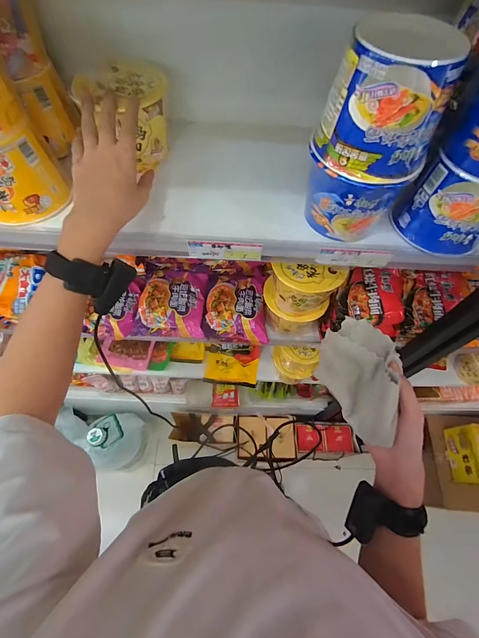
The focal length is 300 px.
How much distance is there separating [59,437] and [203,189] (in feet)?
1.327

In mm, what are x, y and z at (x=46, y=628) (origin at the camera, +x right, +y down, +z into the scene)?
(-103, 166, 163)

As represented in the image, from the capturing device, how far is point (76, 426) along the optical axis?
1246 millimetres

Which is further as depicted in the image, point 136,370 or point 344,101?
point 136,370

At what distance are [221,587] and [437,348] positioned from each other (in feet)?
1.972

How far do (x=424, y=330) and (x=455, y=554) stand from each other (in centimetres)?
172.2

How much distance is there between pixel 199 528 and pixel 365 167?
0.412 meters

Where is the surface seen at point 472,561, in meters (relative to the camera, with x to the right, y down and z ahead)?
(1.165, 1.215, 1.522)

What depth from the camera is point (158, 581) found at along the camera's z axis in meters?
0.217

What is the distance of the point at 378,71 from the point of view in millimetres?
268

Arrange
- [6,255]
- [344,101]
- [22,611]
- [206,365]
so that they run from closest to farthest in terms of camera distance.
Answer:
[22,611] < [344,101] < [6,255] < [206,365]

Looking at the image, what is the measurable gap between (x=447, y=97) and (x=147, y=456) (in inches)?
61.29

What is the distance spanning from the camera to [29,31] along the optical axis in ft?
1.308

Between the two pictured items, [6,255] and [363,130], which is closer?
[363,130]

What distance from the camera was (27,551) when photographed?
204mm

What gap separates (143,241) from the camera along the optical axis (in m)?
0.434

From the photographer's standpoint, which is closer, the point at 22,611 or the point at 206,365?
the point at 22,611

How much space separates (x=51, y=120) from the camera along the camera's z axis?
1.524 ft

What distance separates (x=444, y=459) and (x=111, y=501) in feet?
4.440

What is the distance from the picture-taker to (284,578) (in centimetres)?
24.4

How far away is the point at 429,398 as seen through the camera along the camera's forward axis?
3.656 feet

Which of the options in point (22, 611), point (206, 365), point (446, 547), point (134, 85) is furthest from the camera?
point (446, 547)

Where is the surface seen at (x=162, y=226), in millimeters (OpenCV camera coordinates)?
(-114, -137, 448)
